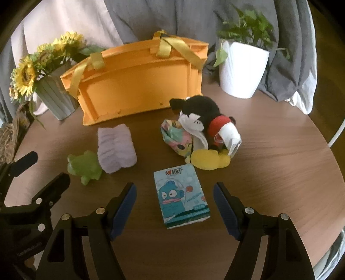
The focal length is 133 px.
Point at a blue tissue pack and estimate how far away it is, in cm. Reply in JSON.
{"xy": [182, 198], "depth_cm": 13.8}
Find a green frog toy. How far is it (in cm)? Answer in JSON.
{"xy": [84, 164], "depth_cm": 16.8}
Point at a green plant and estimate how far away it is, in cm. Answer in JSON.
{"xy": [241, 69], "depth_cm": 24.5}
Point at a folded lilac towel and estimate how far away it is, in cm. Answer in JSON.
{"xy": [116, 149], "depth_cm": 17.2}
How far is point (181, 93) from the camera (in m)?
0.27
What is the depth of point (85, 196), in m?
0.17
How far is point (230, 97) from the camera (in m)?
0.32
